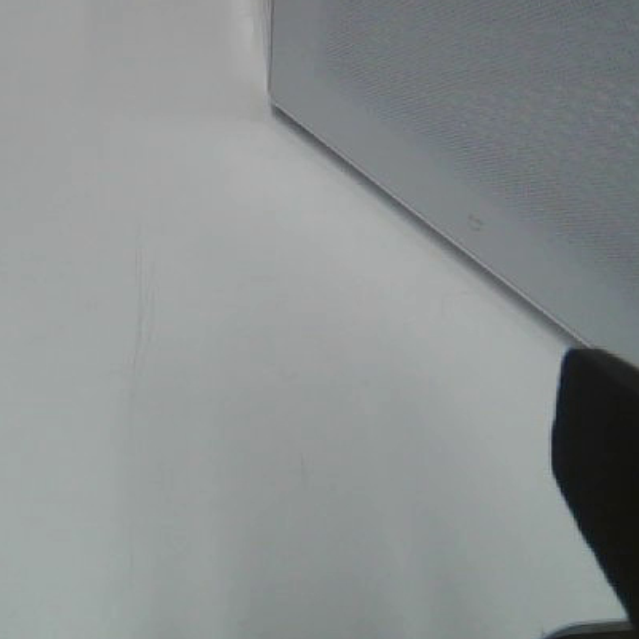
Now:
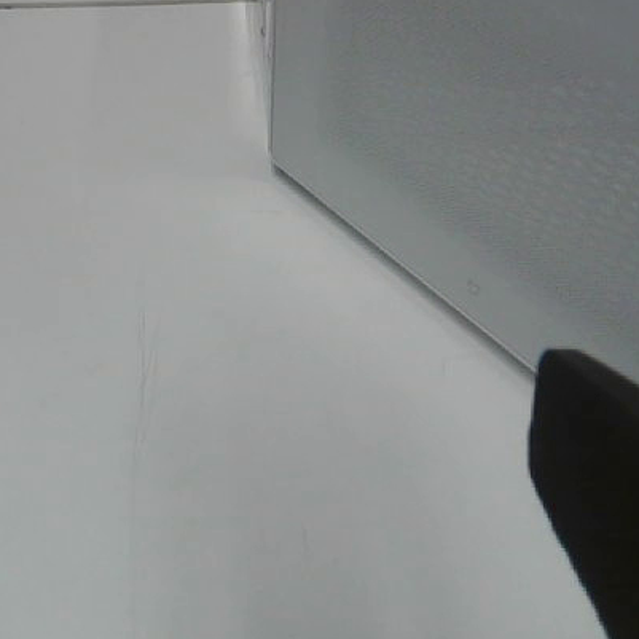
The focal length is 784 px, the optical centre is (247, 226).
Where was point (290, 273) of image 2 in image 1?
[289, 213]
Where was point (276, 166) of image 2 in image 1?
[275, 107]
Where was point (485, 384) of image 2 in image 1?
[484, 321]
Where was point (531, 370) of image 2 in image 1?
[531, 307]
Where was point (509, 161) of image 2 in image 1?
[513, 91]
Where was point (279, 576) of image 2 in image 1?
[278, 505]
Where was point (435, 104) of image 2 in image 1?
[438, 34]
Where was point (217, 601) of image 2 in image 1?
[216, 530]
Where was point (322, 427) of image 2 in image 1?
[321, 363]
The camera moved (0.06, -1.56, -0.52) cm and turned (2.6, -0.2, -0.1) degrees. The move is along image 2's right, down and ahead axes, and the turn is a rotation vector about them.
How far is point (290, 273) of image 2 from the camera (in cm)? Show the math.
Match in image 1: (289, 213)
Lens distortion: small
With the camera's turn undone = (289, 213) rotated by (-2.6, 0.2, 0.1) degrees = (292, 249)
Shift in y = 249 - 273 = -24 px
Pixels from centre = 249 - 226 = 23 px
Depth = (focal length * move down - pixels from centre * move ahead) / shift = (784 * (-1.56) - 23 * (-0.52)) / (-24) = (-1223.04 - (-11.96)) / (-24) = -1211.08 / (-24) = 50.5 cm
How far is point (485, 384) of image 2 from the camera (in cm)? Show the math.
Match in image 1: (484, 321)
Lens distortion: small
With the camera's turn undone = (484, 321) rotated by (-2.6, 0.2, 0.1) degrees = (488, 358)
Shift in y = 358 - 384 = -26 px
Pixels from centre = 358 - 226 = 132 px
Depth = (focal length * move down - pixels from centre * move ahead) / shift = (784 * (-1.56) - 132 * (-0.52)) / (-26) = (-1223.04 - (-68.64)) / (-26) = -1154.4 / (-26) = 44.4 cm
